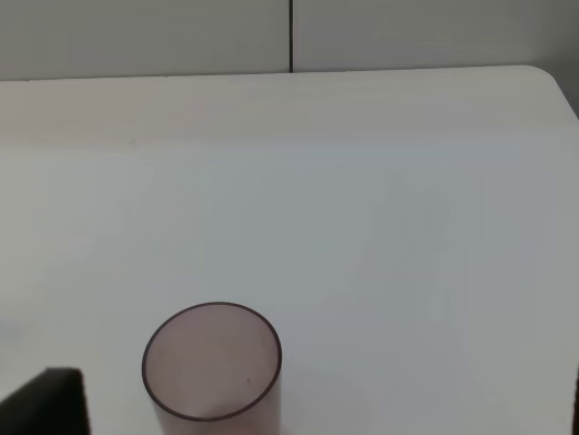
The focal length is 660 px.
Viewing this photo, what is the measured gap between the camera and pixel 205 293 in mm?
473

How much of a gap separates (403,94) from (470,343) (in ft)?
0.99

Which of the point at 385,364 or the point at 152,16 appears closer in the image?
the point at 385,364

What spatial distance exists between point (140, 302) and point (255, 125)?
0.732 feet

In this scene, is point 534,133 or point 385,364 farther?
point 534,133

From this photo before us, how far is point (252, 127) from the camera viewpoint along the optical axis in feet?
2.03

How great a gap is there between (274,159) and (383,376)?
0.23 metres

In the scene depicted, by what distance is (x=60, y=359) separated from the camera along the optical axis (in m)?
0.43

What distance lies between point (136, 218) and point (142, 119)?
0.446 feet

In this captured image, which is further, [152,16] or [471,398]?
[152,16]

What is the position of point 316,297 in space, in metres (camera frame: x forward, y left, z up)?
(0.469, -0.019, -0.057)

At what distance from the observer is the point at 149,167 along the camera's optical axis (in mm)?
575

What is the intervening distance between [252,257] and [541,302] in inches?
8.27

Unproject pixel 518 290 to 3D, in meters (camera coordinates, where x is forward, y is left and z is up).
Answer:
(0.475, -0.165, -0.052)

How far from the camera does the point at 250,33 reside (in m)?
0.67

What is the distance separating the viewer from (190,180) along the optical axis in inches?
22.11

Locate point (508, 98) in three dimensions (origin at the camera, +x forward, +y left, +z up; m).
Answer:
(0.654, -0.216, 0.117)

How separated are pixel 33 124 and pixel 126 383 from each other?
0.996 ft

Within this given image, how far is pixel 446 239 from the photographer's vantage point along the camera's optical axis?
511 millimetres

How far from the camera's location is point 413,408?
40.8 cm

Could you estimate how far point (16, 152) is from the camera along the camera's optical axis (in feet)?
1.93
